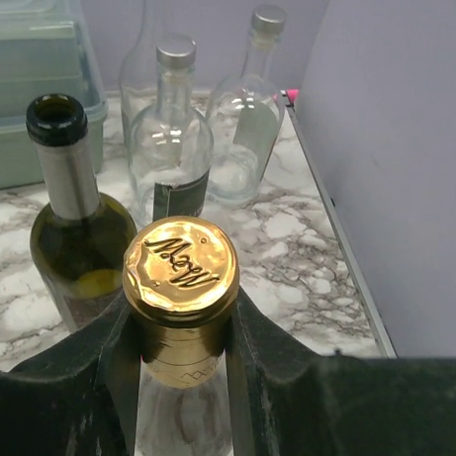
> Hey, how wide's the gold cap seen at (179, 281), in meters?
0.029 meters
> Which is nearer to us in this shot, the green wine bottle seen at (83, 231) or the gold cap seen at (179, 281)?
The gold cap is nearer the lens.
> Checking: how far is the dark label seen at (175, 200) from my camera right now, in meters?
Somewhere near 0.422 meters.
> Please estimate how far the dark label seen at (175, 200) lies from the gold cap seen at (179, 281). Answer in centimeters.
Looks like 32.3 centimeters.
